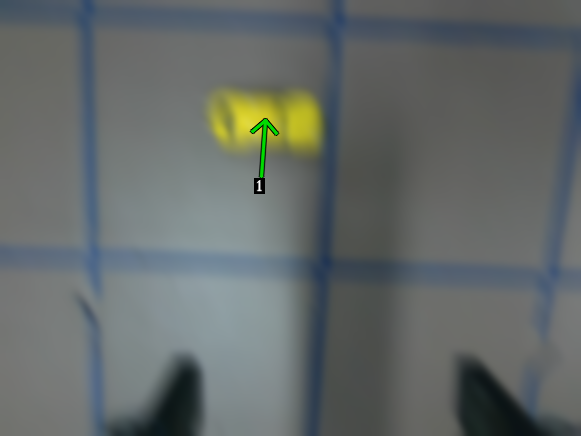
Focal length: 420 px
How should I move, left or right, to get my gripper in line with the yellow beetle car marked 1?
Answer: left
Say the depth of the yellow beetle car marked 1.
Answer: 386 mm
